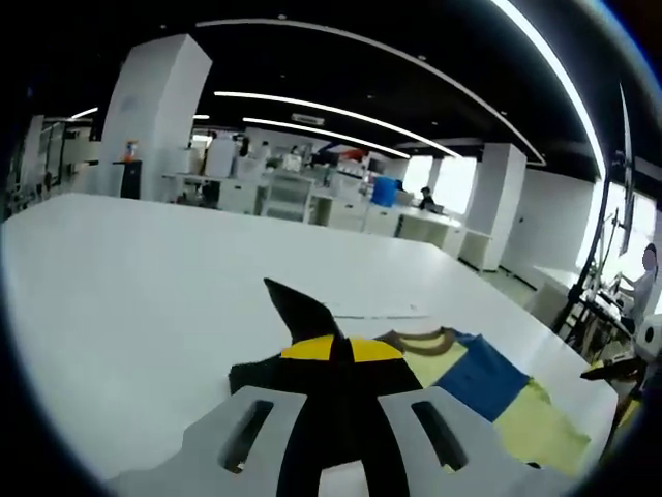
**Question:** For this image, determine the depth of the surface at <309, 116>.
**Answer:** 556.5 cm

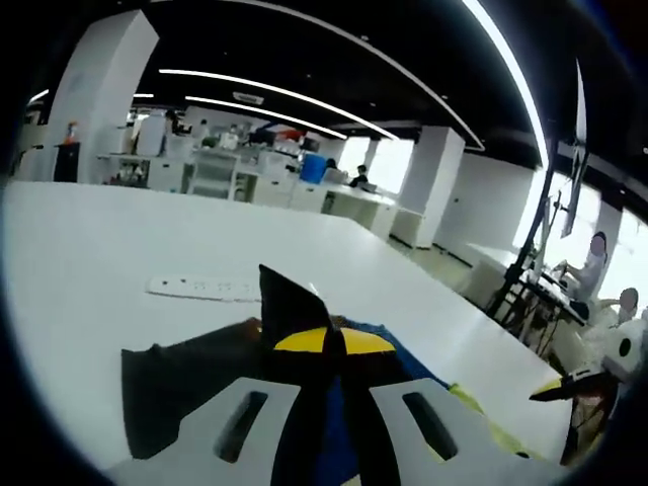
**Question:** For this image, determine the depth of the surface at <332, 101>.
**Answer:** 459.7 cm

